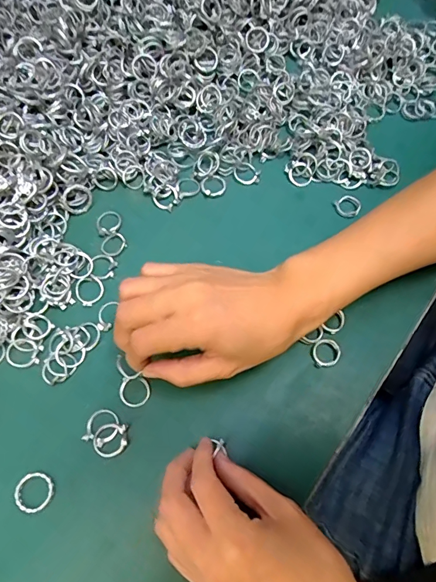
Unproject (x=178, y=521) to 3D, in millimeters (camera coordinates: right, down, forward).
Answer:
(-22, 128, 233)

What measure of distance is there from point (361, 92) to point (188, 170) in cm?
19.2

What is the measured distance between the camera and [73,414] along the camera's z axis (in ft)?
0.968

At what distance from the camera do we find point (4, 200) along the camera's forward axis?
1.063 feet

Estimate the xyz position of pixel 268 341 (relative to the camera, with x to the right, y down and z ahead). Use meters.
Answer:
(0.031, 0.031, 0.256)

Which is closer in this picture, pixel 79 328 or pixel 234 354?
pixel 234 354

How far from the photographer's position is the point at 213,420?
11.65 inches

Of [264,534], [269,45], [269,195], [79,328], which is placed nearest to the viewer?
[264,534]

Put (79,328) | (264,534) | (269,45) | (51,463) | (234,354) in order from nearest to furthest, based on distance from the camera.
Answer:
(264,534) < (234,354) < (51,463) < (79,328) < (269,45)

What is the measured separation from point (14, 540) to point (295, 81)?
1.440ft

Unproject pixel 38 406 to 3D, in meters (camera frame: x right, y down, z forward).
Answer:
(-0.128, 0.083, 0.297)

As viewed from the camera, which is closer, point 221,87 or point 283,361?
point 283,361

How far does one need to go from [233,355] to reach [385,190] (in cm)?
22.9

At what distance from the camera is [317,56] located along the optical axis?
426 millimetres

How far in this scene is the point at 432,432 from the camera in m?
0.384

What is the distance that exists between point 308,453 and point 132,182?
0.869 ft

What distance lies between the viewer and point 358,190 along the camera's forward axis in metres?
0.371

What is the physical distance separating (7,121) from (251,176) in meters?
0.206

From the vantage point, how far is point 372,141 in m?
0.391

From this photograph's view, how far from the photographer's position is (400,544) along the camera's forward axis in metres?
0.374

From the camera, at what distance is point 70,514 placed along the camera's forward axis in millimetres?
273

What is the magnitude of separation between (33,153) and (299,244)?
22.8cm
